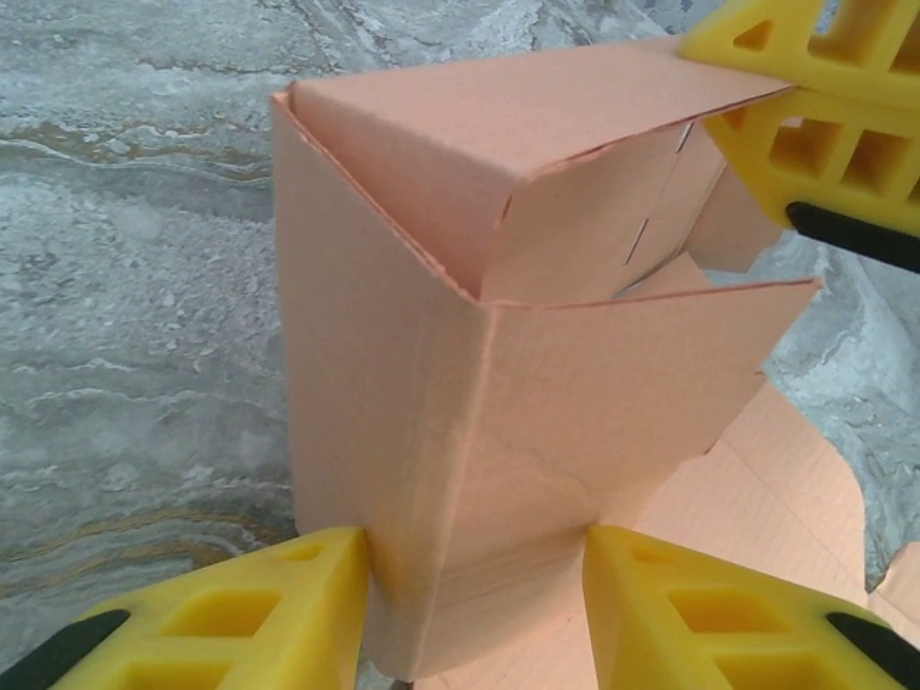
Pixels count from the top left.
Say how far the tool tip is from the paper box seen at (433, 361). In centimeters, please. roughly 4.8 cm
